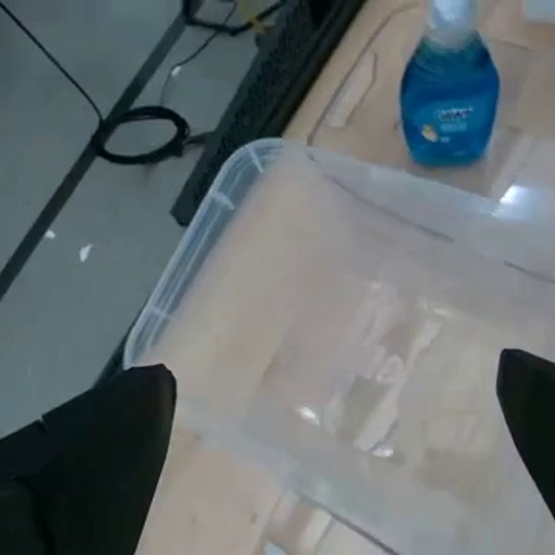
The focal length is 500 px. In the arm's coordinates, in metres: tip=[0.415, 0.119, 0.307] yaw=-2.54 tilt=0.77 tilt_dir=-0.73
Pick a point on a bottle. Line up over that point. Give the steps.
Bottle: at (447, 93)
Going straight down, the gripper lands at: (392, 455)
Gap right in the picture ≈ 0.066 m
Gap up in the picture ≈ 0.247 m
Picture right, in the arm's axes = (cos(yaw), sin(yaw)) = (cos(-2.54), sin(-2.54)) = (-0.824, -0.566)
Picture up, in the arm's axes = (-sin(yaw), cos(yaw)) = (0.566, -0.824)
Move = gap right * picture right + gap up * picture up = 0.066 * (-0.824, -0.566) + 0.247 * (0.566, -0.824) = (0.085, -0.241) m
Goal = tip + move = (0.415, 0.119) + (0.085, -0.241) = (0.500, -0.122) m
Distance to move = sqrt(0.085^2 + (-0.241)^2) = 0.256 m
Lined up before the move (within 0.02 m)? 0.256 >= 0.02, so no
